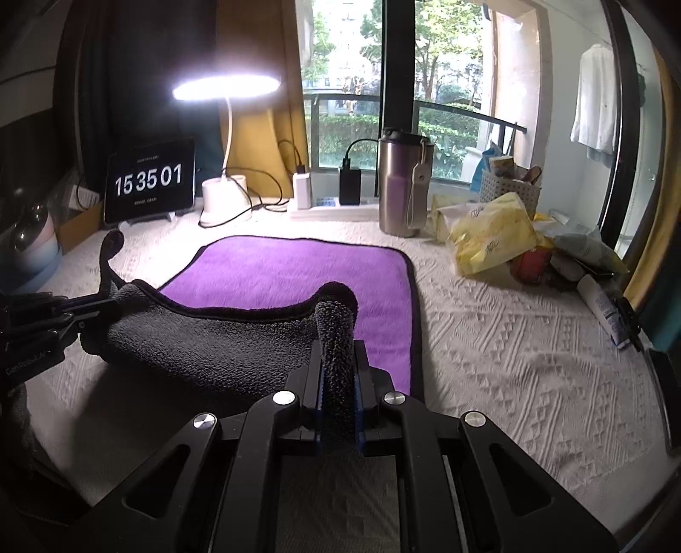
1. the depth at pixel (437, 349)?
21.4cm or so.
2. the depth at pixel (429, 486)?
4.3cm or so.
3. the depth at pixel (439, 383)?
18.5cm or so.
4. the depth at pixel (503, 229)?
25.6cm or so.
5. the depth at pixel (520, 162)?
166.0cm or so.
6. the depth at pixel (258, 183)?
49.3cm or so.
